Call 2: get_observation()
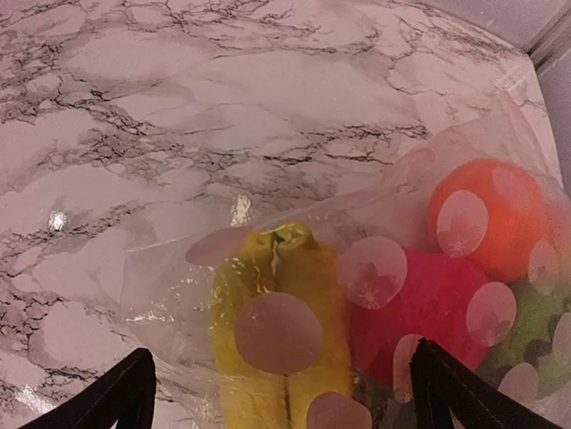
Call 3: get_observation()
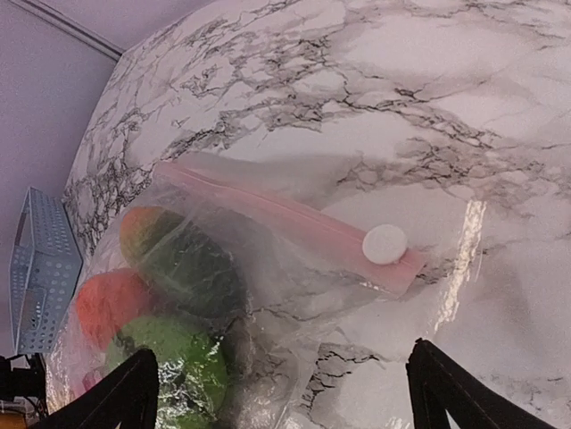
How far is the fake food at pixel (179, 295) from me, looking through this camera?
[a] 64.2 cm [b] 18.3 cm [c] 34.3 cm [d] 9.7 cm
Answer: [b] 18.3 cm
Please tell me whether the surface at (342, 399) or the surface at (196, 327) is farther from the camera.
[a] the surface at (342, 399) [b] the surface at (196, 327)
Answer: [b] the surface at (196, 327)
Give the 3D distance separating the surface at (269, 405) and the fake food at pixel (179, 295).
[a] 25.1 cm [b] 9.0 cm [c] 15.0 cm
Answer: [b] 9.0 cm
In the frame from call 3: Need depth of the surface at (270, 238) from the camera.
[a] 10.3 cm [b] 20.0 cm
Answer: [b] 20.0 cm
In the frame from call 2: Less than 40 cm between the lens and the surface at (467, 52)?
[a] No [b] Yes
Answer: [b] Yes
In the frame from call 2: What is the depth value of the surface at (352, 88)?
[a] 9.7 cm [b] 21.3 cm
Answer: [b] 21.3 cm
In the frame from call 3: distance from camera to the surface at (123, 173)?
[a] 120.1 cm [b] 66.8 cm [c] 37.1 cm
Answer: [c] 37.1 cm
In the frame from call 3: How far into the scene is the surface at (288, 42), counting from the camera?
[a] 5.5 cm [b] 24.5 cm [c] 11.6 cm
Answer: [b] 24.5 cm
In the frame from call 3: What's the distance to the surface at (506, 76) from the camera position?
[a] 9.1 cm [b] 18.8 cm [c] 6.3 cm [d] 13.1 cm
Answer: [d] 13.1 cm
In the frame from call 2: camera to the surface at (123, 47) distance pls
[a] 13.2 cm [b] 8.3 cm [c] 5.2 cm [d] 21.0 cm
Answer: [d] 21.0 cm
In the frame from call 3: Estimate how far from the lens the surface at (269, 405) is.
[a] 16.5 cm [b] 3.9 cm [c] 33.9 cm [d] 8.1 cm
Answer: [a] 16.5 cm
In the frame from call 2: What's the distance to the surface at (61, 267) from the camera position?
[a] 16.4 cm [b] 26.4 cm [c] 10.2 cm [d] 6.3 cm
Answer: [a] 16.4 cm
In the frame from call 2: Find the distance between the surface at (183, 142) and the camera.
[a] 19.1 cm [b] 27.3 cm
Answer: [a] 19.1 cm
